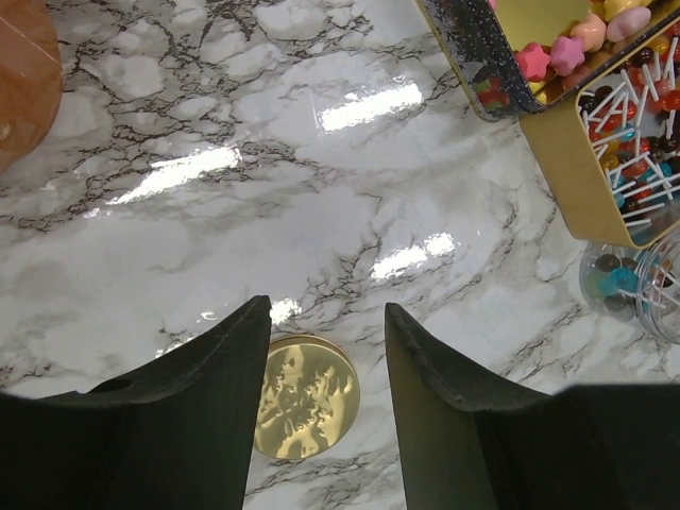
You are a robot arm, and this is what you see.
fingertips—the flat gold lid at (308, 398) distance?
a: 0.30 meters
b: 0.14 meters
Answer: b
